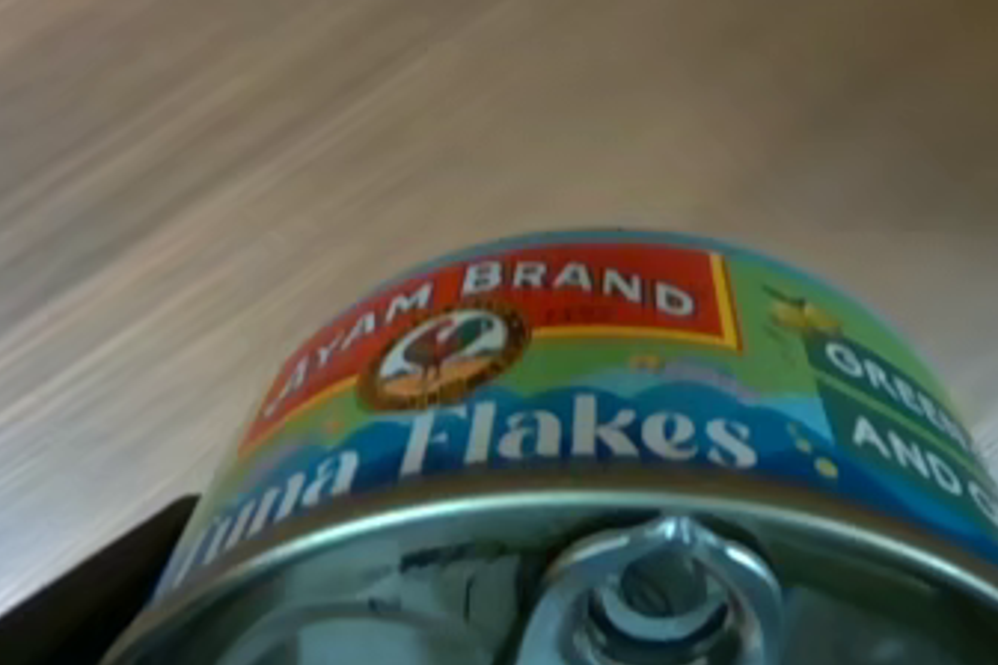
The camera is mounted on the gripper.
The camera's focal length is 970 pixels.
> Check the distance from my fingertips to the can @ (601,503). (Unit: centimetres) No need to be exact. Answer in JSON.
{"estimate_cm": 4}
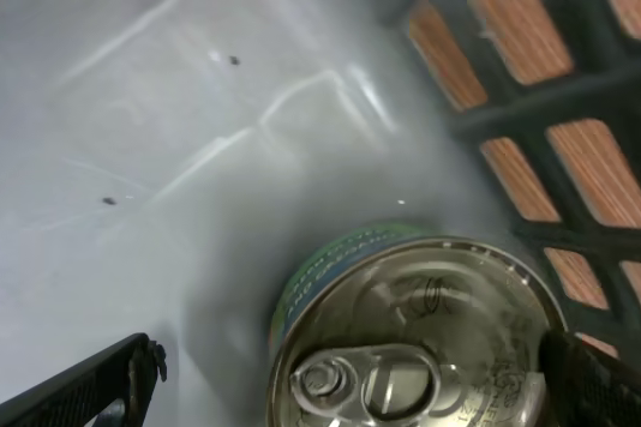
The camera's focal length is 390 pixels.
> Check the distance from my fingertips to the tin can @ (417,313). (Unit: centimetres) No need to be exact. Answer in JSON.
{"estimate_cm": 2}
